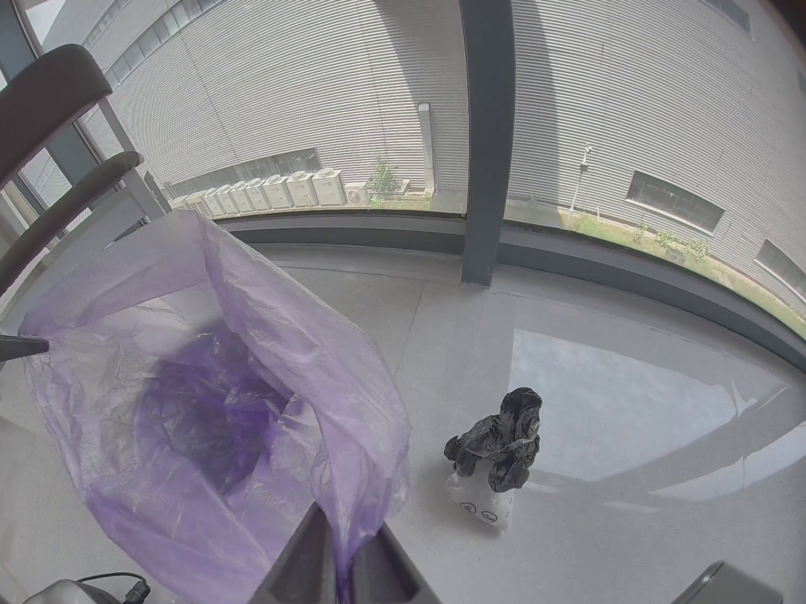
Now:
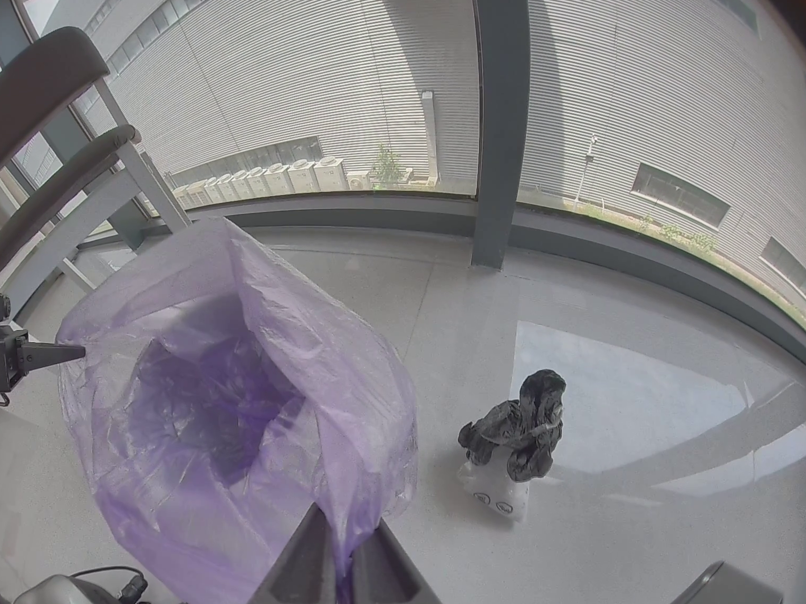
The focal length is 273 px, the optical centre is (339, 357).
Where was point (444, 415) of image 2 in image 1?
[434, 428]
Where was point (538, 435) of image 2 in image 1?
[515, 449]
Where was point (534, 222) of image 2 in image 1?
[522, 239]
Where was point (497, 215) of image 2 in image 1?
[485, 236]
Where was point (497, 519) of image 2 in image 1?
[483, 527]
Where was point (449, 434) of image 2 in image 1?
[437, 447]
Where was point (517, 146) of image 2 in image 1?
[503, 170]
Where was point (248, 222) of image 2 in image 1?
[247, 238]
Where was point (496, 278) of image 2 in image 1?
[485, 295]
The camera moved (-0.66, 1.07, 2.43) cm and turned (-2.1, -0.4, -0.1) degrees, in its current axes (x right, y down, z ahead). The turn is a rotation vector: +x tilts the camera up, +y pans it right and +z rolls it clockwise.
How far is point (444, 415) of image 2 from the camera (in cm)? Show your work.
Same point in image 1: (434, 428)
Lens distortion: small
With the camera's turn undone = (434, 428) rotated by (2.1, 0.4, 0.1) degrees = (435, 418)
Shift in x = 435 - 444 = -9 px, too small to triangulate
Estimated depth ≈ 38.8 cm
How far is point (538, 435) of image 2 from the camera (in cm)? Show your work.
Same point in image 1: (515, 449)
Lens distortion: too large to triangulate
Estimated depth ≈ 21.0 cm
